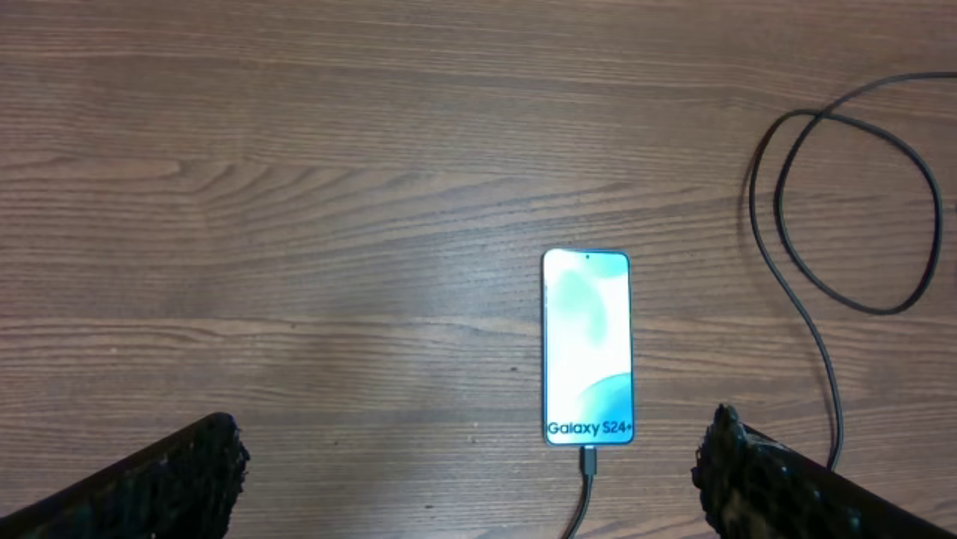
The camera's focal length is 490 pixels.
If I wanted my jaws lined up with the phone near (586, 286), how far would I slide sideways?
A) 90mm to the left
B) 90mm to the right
B
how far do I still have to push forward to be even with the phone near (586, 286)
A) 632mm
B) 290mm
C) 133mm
B
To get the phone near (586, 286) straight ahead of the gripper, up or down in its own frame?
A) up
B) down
B
